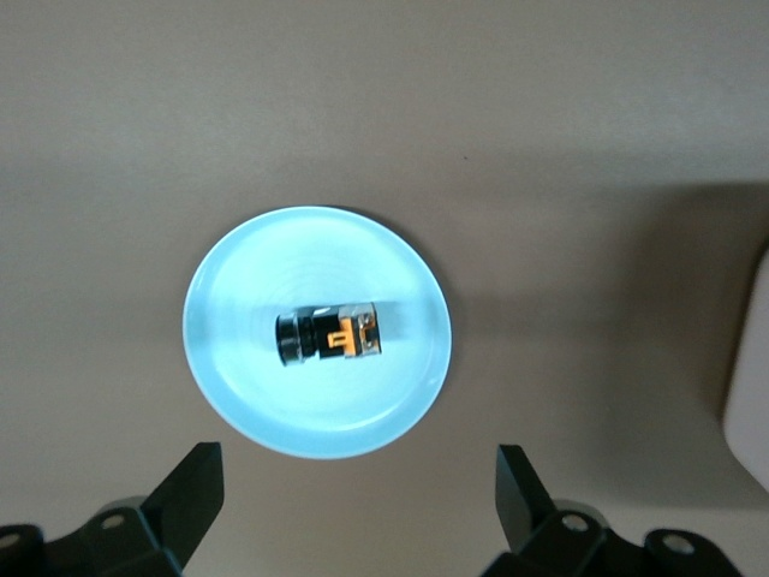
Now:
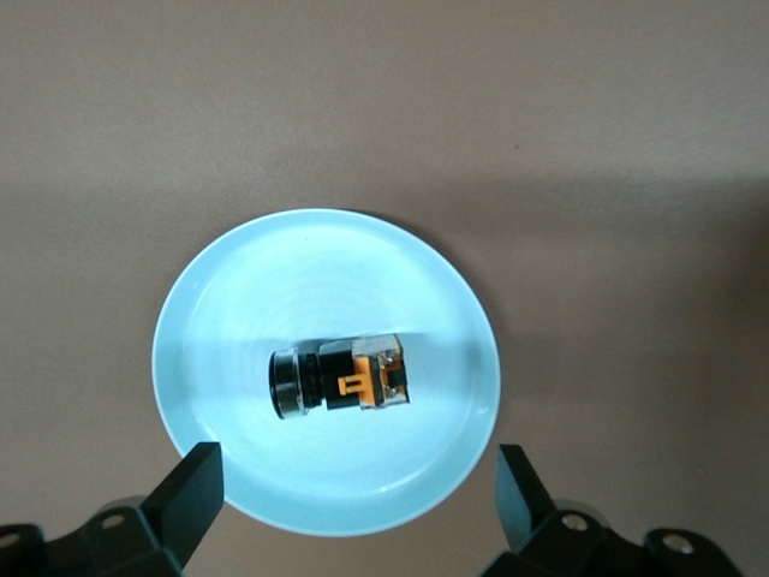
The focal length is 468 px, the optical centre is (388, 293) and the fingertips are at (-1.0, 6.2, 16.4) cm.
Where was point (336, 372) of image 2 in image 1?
[326, 330]
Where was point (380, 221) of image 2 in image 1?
[359, 216]
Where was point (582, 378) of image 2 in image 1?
[515, 336]
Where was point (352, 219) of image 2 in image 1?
[338, 214]
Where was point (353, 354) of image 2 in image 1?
[339, 316]
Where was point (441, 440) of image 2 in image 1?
[407, 383]
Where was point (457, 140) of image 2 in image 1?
[420, 152]
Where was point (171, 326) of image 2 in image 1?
[197, 298]
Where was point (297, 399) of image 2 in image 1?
[297, 351]
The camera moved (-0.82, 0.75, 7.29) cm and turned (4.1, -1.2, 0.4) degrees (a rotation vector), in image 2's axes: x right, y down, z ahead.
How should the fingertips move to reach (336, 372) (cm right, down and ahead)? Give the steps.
In image 1: (326, 330)
Lens distortion: small
Without the rotation = (326, 330) rotated by (-4.1, 1.2, -0.4) degrees = (336, 364)
Parallax in y = 364 - 372 = -8 px, too small to triangulate
Depth by eye ≈ 22.7 cm
Right of the camera = (x - centre x) · depth / focal length = (336 - 388) · 22.7 / 468 = -2.5 cm
Down from the camera = (y - centre y) · depth / focal length = (372 - 293) · 22.7 / 468 = 3.8 cm
Offset = (right, down, depth) - fingertips = (-2.5, 3.8, 22.7) - (-1.0, 6.2, 16.4) = (-1.5, -2.4, 6.3) cm
Between the fingers? no
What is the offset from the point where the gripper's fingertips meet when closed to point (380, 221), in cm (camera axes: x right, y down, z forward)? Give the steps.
In image 1: (359, 216)
Lens distortion: small
Without the rotation = (359, 216) rotated by (-4.1, 1.2, -0.4) degrees = (369, 250)
Parallax in y = 250 - 221 = 29 px
Pixels from centre = 250 - 293 = -43 px
Depth = (focal length · move down - pixels from centre · move ahead) / parallax = (468 · 0.75 - (-43) · 7.29) / 29 = (351 - (-313.47)) / 29 = 664.47 / 29 = 22.9 cm
Right of the camera = (x - centre x) · depth / focal length = (380 - 388) · 22.9 / 468 = -0.4 cm
Down from the camera = (y - centre y) · depth / focal length = (221 - 293) · 22.9 / 468 = -3.5 cm
Offset = (right, down, depth) - fingertips = (-0.4, -3.5, 22.9) - (-1.0, 6.2, 16.4) = (0.6, -9.7, 6.5) cm
Between the fingers? no
